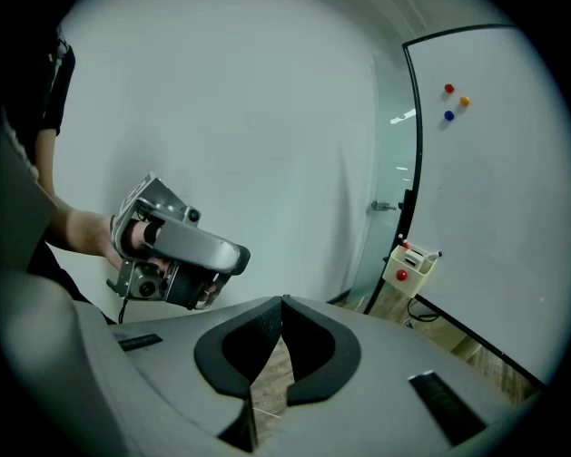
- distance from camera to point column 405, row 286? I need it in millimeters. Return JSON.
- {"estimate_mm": 290}
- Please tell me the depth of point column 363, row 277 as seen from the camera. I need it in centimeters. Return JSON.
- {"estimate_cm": 128.6}
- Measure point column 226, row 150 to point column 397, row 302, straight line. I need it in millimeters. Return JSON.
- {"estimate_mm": 2083}
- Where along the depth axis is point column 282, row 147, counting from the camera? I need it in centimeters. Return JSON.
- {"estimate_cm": 58.9}
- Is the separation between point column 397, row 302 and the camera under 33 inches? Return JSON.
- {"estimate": false}
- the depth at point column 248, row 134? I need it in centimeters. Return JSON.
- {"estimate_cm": 50.7}
